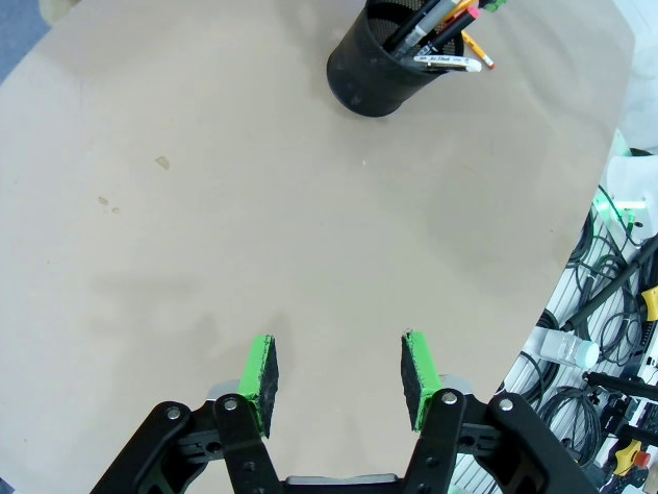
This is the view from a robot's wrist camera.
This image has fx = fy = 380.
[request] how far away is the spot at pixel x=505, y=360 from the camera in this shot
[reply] 0.377 m
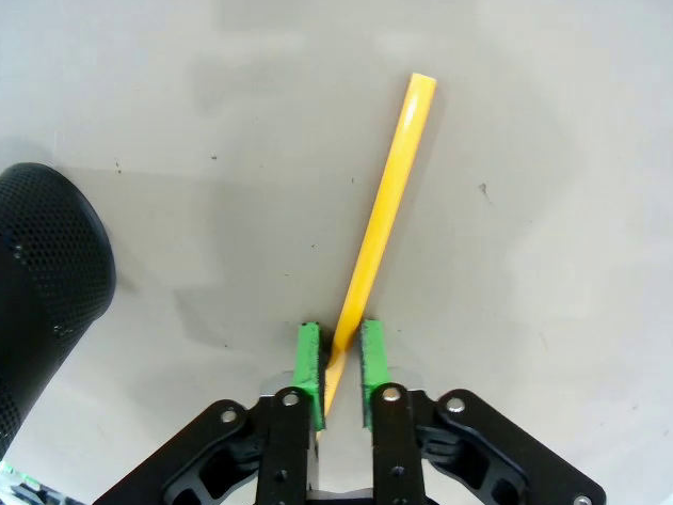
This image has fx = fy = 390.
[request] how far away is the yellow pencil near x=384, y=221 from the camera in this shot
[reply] 0.121 m
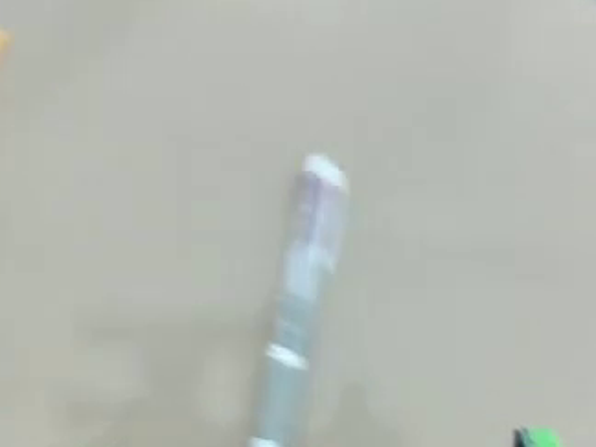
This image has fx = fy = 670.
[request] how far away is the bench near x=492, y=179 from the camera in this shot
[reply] 0.323 m
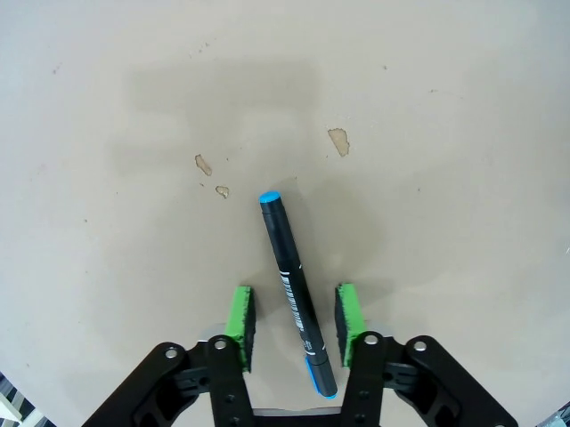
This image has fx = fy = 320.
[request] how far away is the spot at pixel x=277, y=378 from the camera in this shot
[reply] 0.177 m
